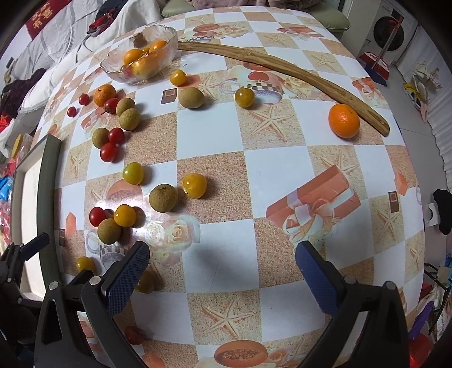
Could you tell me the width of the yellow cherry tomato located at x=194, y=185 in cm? approximately 2.1 centimeters
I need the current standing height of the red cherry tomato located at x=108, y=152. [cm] approximately 1.9 centimeters
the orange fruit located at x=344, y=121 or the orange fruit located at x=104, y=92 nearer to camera the orange fruit located at x=344, y=121
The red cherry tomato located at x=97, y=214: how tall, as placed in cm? approximately 1.8 centimeters
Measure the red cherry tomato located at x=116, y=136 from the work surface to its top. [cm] approximately 1.7 centimeters
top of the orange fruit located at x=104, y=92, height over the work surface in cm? approximately 3.0 centimeters
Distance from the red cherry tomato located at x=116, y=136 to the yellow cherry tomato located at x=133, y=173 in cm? approximately 6.4 centimeters
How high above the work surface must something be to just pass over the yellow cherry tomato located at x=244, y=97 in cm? approximately 1.9 centimeters
